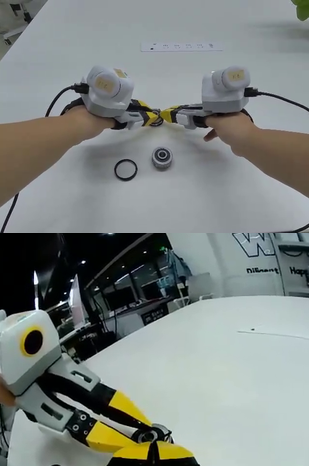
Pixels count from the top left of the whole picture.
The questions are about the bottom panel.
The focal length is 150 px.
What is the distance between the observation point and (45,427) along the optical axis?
94mm

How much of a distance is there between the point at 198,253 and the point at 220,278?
487 millimetres

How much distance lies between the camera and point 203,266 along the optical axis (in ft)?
6.38

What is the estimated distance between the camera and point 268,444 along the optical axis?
0.285 ft

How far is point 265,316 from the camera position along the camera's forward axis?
0.37 m

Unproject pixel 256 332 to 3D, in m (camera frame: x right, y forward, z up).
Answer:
(0.229, 0.293, 0.045)

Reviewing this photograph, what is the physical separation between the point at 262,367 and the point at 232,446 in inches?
5.29

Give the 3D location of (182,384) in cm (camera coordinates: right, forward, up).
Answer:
(4.1, 21.5, -5.1)

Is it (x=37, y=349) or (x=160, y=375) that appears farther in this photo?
(x=160, y=375)

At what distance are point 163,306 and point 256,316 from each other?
1.93 metres

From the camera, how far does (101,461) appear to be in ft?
0.42

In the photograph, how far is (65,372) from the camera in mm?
143

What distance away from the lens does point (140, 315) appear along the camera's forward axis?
203.8 cm

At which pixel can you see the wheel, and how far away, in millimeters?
(155,434), 125 millimeters

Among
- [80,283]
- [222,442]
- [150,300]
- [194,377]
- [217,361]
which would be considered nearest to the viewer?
[222,442]

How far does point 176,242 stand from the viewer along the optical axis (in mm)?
1987

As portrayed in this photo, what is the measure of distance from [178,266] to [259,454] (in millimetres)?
2366

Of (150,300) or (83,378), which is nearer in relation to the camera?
(83,378)
